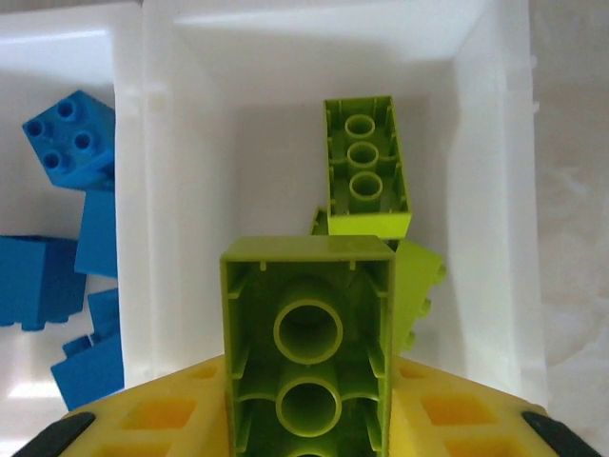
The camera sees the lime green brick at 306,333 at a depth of 8.2 centimeters.
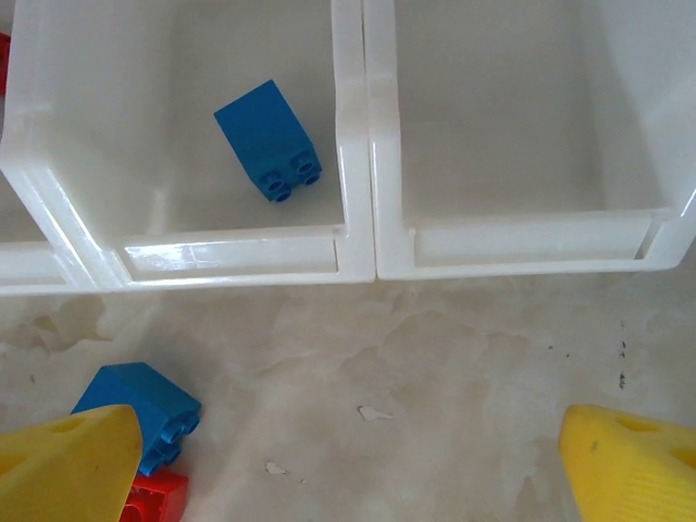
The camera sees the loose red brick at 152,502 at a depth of 18.2 centimeters.
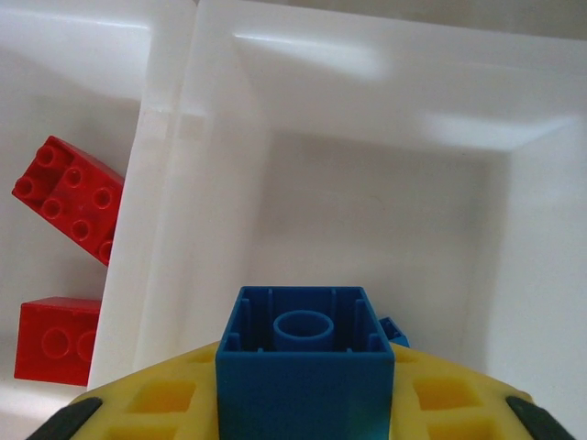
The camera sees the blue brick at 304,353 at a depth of 6.3 centimeters.
